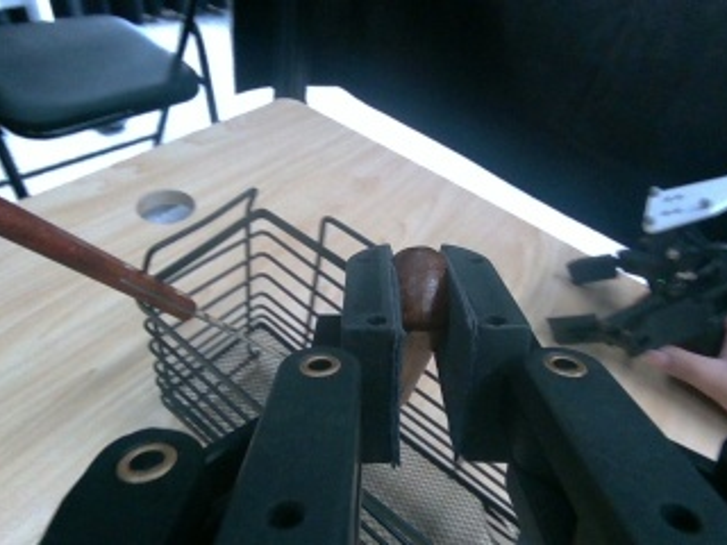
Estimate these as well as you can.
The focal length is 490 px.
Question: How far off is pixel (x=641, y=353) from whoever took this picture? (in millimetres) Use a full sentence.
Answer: From the look of it, pixel (x=641, y=353) is 345 mm from the camera.

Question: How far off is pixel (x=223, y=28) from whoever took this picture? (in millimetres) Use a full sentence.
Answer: From the look of it, pixel (x=223, y=28) is 2187 mm from the camera.

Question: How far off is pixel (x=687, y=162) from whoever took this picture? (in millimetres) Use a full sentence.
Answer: From the look of it, pixel (x=687, y=162) is 1068 mm from the camera.

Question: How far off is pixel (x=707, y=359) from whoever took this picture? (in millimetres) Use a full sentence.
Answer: From the look of it, pixel (x=707, y=359) is 356 mm from the camera.

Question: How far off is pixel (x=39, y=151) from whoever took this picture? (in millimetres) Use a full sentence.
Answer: From the look of it, pixel (x=39, y=151) is 1369 mm from the camera.

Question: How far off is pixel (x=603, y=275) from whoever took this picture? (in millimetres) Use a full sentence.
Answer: From the look of it, pixel (x=603, y=275) is 440 mm from the camera.

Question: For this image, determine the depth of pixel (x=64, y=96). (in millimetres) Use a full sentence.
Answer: Pixel (x=64, y=96) appears at a camera distance of 846 mm.

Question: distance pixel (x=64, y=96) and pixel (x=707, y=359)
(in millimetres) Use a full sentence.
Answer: Pixel (x=64, y=96) and pixel (x=707, y=359) sit about 980 mm from each other.

